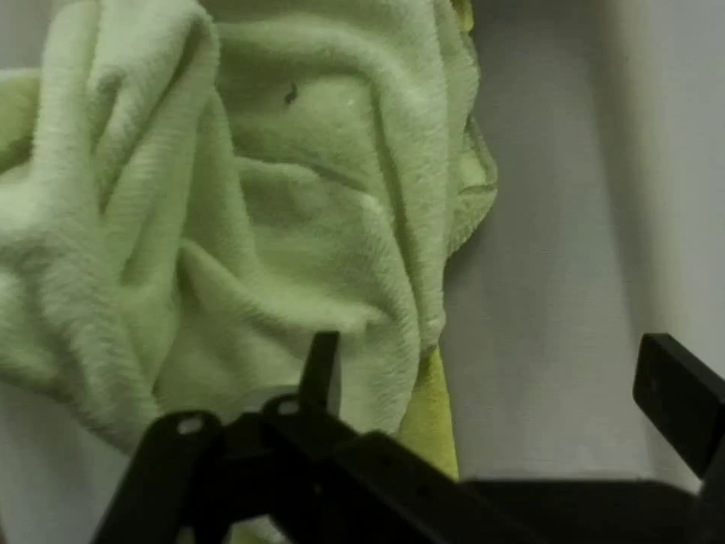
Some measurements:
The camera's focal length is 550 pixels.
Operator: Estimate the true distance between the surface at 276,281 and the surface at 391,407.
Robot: 66 mm.
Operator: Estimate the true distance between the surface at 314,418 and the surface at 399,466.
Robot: 27 mm.
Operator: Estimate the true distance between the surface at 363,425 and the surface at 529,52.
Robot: 168 mm.
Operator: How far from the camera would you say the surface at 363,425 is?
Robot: 211 mm.
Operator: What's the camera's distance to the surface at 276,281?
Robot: 201 mm.
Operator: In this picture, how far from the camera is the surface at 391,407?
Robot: 213 mm.
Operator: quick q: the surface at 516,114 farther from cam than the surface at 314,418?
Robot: Yes.
